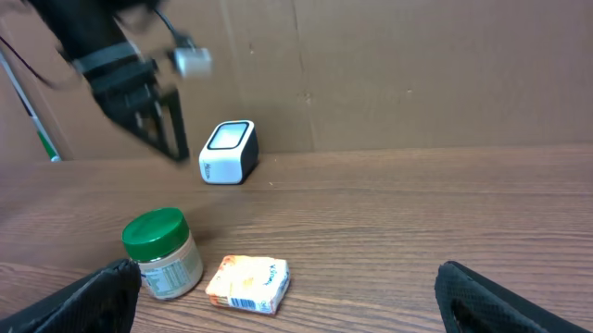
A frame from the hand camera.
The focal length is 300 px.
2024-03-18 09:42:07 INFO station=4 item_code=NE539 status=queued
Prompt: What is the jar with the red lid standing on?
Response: The jar's lid is green; it's on a wooden table

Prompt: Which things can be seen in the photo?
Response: A lidded jar, a small pale block with a printed label, a white device with a dark front, a blurry black robot arm or tool, and dark gripper fingers are in view on or around a wooden table.

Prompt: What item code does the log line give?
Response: NE539

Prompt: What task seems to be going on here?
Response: Handling small items on a table

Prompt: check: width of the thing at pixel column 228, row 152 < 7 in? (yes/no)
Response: Yes.

